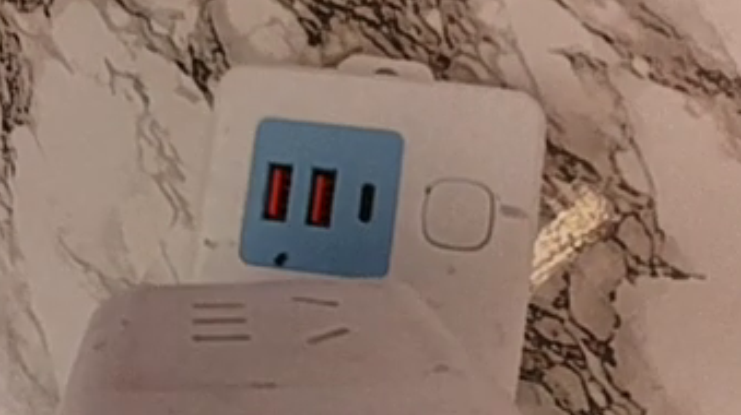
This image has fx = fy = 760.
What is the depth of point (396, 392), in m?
0.080
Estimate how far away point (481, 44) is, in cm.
19.8
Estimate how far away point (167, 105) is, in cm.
20.9
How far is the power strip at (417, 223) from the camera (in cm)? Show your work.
Actual span ~ 7.5 cm
Edge pixels: (207, 195), (534, 239)
Apparent span = sqrt((534 - 207)**2 + (239 - 195)**2) = 330 px
Depth = focal length * actual span / apparent span = 760 * 7.5 / 330 = 17.3 cm
